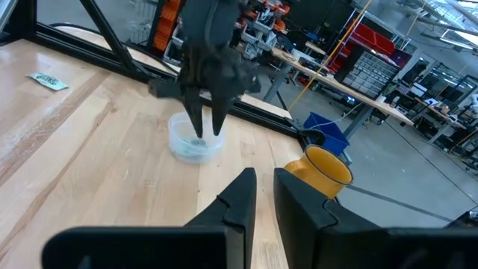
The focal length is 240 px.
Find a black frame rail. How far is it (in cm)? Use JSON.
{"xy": [115, 60], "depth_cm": 58.1}
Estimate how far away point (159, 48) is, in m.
2.358
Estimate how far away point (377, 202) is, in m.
2.497
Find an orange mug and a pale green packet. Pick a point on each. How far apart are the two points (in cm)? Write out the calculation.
Orange mug: at (314, 172), depth ≈ 44.7 cm
Pale green packet: at (47, 81), depth ≈ 44.5 cm
Offset in the image plane ≈ 52.6 cm
Depth offset = 44.7 - 44.5 = 0.2 cm
Total distance = √(offset in the image plane² + depth offset²) = √(52.6² + 0.2²) = 52.6 cm
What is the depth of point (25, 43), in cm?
50.7
